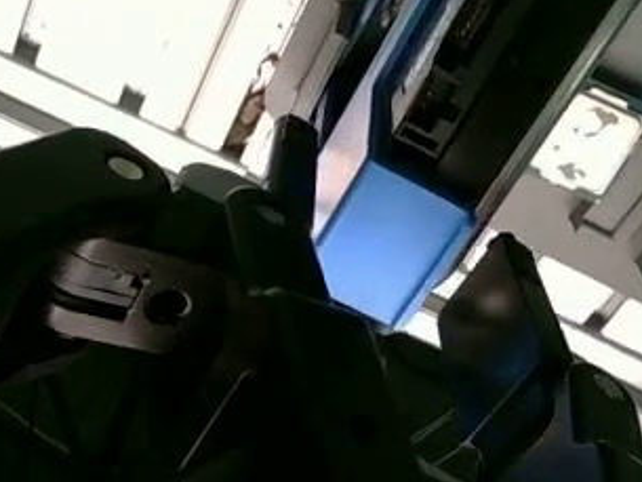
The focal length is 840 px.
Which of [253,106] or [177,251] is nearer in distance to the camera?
[177,251]

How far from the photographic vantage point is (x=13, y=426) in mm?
1464

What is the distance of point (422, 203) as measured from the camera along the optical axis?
0.138 meters

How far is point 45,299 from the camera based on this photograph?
10.2cm

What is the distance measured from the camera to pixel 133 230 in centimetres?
10.4

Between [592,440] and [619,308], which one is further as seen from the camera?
[619,308]

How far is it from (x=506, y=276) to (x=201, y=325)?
0.192 feet

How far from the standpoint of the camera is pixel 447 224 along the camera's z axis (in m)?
0.139

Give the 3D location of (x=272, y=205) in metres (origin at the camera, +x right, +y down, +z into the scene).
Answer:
(-0.007, -0.005, 0.121)

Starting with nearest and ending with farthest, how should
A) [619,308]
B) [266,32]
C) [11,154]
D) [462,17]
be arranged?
[11,154] < [462,17] < [266,32] < [619,308]

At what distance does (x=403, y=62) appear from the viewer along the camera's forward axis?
148mm

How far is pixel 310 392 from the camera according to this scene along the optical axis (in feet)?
0.271

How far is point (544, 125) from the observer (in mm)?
139

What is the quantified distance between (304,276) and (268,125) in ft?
0.668

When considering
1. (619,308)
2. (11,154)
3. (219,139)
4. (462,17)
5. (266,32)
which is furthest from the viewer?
(619,308)

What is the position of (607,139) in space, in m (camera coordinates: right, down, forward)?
(0.095, -0.034, 0.278)

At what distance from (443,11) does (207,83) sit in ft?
0.555

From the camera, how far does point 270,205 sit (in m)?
0.120

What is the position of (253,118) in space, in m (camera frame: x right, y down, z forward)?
(-0.024, -0.044, 0.304)

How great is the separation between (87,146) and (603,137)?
0.211 metres

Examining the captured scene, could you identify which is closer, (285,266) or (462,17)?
(285,266)

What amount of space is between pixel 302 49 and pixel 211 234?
182mm
